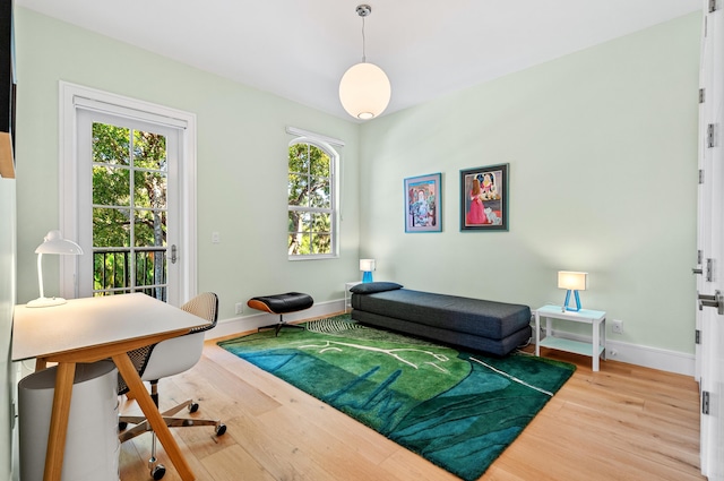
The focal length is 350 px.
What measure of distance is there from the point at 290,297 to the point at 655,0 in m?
4.15

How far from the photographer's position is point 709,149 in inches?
61.0

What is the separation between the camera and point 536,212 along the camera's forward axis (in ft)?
11.7

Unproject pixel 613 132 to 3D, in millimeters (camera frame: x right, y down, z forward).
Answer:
(2217, -947, 3080)

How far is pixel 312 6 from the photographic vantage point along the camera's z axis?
2.64 meters

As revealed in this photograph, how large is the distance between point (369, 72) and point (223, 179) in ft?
7.13

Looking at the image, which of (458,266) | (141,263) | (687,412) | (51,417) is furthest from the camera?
(458,266)

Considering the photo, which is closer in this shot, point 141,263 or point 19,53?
point 19,53

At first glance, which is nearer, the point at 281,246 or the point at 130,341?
the point at 130,341

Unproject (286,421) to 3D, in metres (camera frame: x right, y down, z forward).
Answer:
(-0.45, 1.09, 2.11)

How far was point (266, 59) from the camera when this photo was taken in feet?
11.4

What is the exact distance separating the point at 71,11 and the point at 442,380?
4061 millimetres

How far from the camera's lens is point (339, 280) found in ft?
16.8

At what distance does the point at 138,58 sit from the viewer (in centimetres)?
326

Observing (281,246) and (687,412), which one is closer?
(687,412)

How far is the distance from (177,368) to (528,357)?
2.83m

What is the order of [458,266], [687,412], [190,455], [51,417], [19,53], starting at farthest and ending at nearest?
[458,266] → [19,53] → [687,412] → [190,455] → [51,417]

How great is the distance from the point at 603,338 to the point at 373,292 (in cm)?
233

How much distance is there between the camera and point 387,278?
16.3 feet

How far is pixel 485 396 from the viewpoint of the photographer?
2.38 metres

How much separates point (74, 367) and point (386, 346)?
2.55 meters

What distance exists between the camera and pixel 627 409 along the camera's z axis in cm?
223

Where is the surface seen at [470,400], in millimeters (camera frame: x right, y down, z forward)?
(720, 1064, 2332)
